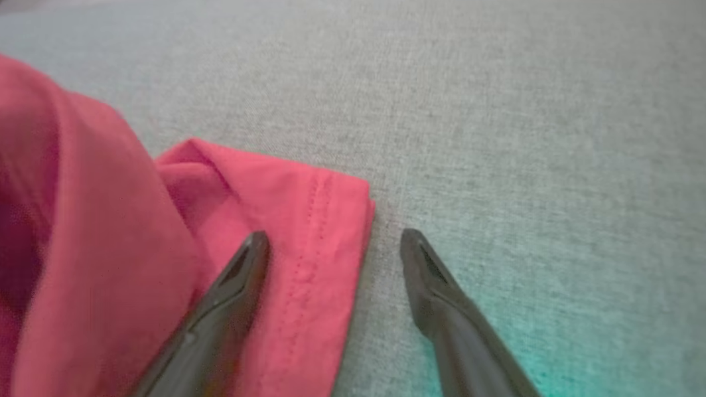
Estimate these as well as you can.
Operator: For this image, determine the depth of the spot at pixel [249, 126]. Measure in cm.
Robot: 15.5 cm
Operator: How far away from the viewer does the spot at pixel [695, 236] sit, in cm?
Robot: 10.2 cm
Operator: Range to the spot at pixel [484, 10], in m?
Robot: 0.192 m
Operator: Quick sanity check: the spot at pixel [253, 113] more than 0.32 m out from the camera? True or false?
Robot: False
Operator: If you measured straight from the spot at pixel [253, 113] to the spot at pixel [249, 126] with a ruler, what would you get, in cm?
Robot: 1.0 cm
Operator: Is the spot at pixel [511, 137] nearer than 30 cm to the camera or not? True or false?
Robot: True
